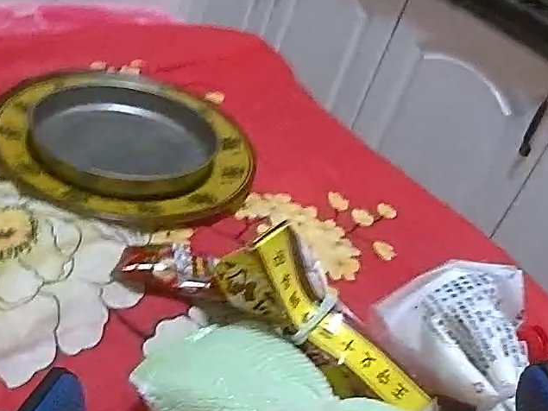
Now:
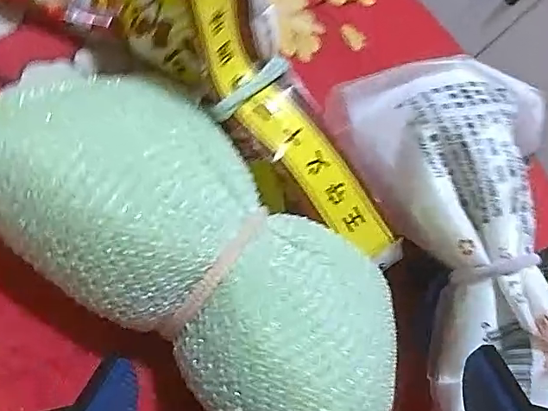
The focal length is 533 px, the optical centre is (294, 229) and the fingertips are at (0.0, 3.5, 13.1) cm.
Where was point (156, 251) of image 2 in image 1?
out of view
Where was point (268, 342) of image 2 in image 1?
out of view
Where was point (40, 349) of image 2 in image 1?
out of view
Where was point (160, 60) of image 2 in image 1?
[251, 308]
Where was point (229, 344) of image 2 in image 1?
out of view
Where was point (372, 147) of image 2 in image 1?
[403, 340]
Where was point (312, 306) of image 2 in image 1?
out of view
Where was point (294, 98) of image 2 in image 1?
[345, 320]
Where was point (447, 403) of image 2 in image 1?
out of view
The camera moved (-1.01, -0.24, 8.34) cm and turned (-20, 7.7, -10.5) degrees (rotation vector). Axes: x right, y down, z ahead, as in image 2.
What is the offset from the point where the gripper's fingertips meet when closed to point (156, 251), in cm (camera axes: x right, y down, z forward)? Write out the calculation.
Match in image 1: out of view, so can't triangulate
Depth by eye ≈ 11.2 cm
Right of the camera = (x − centre x) × depth ÷ focal length = (156 − 294) × 11.2 ÷ 533 = -2.9 cm
Down from the camera = (y − centre y) × depth ÷ focal length = (251 − 229) × 11.2 ÷ 533 = 0.5 cm
From the fingertips = (right, down, depth) − fingertips = (-2.9, 0.5, 11.2) − (0.0, 3.5, 13.1) = (-2.9, -3.0, -1.9) cm
Between the fingers? no
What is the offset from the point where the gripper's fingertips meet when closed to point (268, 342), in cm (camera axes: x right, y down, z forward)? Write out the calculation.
Match in image 1: out of view, so can't triangulate
Depth by eye ≈ 11.2 cm
Right of the camera = (x − centre x) × depth ÷ focal length = (268 − 294) × 11.2 ÷ 533 = -0.5 cm
Down from the camera = (y − centre y) × depth ÷ focal length = (342 − 229) × 11.2 ÷ 533 = 2.4 cm
From the fingertips = (right, down, depth) − fingertips = (-0.5, 2.4, 11.2) − (0.0, 3.5, 13.1) = (-0.5, -1.1, -1.9) cm
Between the fingers? maybe
